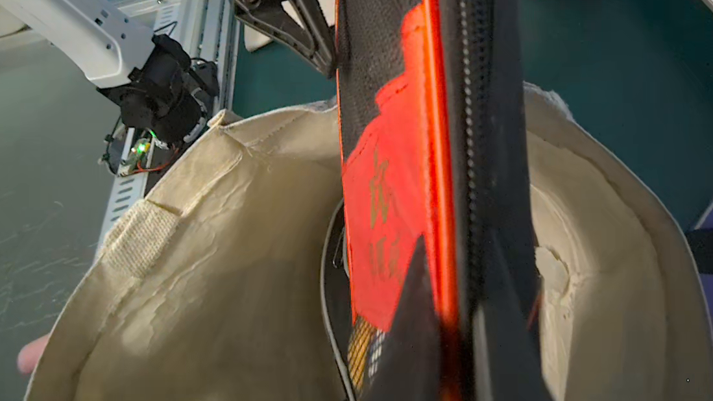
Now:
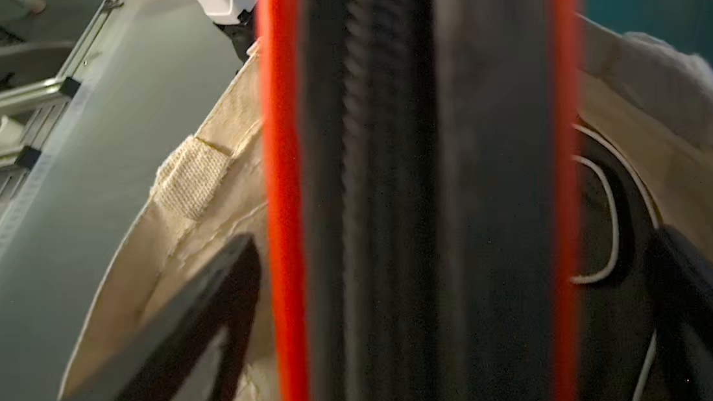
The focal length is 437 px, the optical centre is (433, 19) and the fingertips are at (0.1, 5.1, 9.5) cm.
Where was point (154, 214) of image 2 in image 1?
[100, 275]
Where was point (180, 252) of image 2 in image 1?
[120, 310]
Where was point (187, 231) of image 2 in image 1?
[131, 289]
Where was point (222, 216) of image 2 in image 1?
[166, 272]
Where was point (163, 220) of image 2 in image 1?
[108, 281]
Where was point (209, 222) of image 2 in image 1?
[152, 279]
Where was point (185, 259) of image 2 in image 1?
[125, 316]
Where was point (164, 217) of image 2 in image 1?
[109, 277]
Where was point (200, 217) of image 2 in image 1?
[145, 275]
